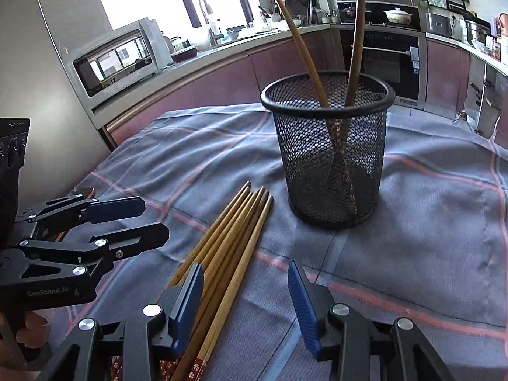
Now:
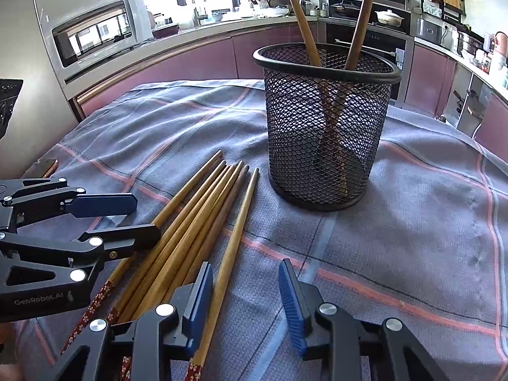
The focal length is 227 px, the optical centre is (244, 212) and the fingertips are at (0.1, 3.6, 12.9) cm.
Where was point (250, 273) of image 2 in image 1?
[271, 286]
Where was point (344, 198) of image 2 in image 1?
[354, 216]
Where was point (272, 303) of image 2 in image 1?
[289, 312]
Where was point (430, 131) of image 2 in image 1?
[441, 137]
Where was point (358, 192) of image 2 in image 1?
[368, 209]
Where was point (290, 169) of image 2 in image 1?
[304, 192]
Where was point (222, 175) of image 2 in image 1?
[246, 200]
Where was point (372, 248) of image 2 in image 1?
[380, 260]
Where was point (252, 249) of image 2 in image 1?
[273, 266]
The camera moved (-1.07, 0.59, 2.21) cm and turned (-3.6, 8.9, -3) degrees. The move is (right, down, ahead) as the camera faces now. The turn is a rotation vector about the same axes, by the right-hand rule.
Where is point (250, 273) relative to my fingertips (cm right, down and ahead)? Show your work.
In image 1: (271, 286)
Lens distortion: small
Without the rotation = (271, 286) rotated by (3.6, -8.9, 3) degrees = (232, 271)
Shift in x = 232 - 250 = -18 px
Pixels from centre = 232 - 244 = -12 px
Depth = (focal length · move right - pixels from centre · move ahead) / shift = (227 · (-1.07) - (-12) · 2.21) / (-18) = (-242.89 - (-26.52)) / (-18) = -216.37 / (-18) = 12.0 cm
Right of the camera = (x - centre x) · depth / focal length = (250 - 244) · 12.0 / 227 = 0.3 cm
Down from the camera = (y - centre y) · depth / focal length = (273 - 212) · 12.0 / 227 = 3.2 cm
Offset = (right, down, depth) - fingertips = (0.3, 3.2, 12.0) - (0.1, 3.6, 12.9) = (0.2, -0.4, -0.9) cm
Would closing now pinch that exact spot? yes
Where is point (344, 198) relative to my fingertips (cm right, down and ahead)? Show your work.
In image 1: (354, 216)
Lens distortion: too large to triangulate
Depth by eye ≈ 14.4 cm
Right of the camera ≈ 6.8 cm
Down from the camera ≈ -0.9 cm
Offset = (right, down, depth) - fingertips = (6.8, -0.9, 14.4) - (0.1, 3.6, 12.9) = (6.7, -4.5, 1.5) cm
Would closing now pinch that exact spot? no
